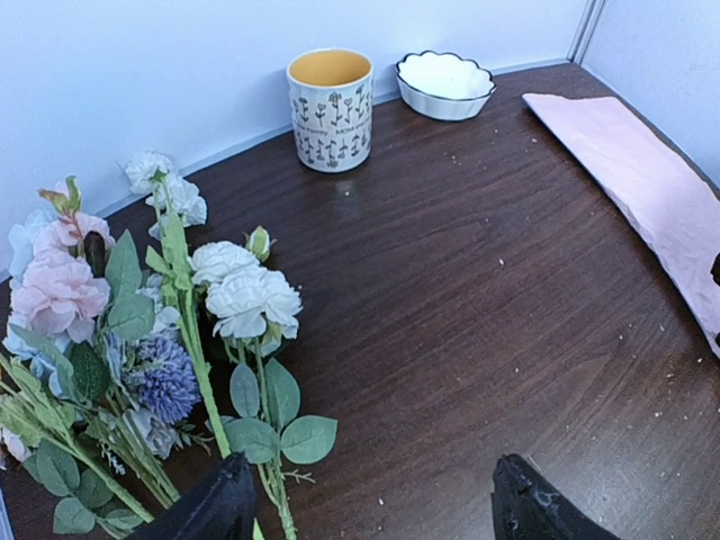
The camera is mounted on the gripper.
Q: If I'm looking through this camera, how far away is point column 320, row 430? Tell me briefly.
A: 24 cm from the camera.
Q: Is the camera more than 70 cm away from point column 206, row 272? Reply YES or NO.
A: NO
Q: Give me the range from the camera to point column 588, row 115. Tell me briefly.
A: Depth: 50 cm.
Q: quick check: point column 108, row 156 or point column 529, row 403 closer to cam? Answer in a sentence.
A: Point column 529, row 403 is in front.
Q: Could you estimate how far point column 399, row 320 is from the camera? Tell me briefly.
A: Depth: 33 cm.
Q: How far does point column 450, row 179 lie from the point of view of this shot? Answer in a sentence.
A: I'd say 42 cm.
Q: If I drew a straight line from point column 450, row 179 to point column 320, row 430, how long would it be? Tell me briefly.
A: Roughly 31 cm in a straight line.
